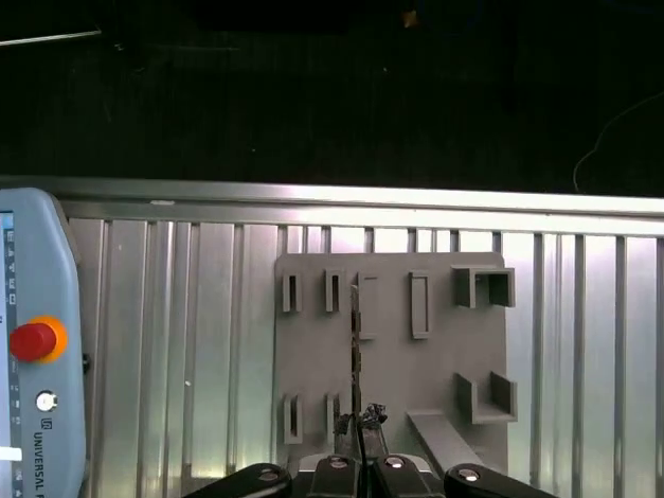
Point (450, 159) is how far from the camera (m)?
1.177 m.
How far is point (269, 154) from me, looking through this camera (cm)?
116.0 cm.
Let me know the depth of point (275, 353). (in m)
0.371 m.
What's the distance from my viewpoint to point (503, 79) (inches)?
47.2 in.
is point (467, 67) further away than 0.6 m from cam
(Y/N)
Y.
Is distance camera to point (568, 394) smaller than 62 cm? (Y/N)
Y.
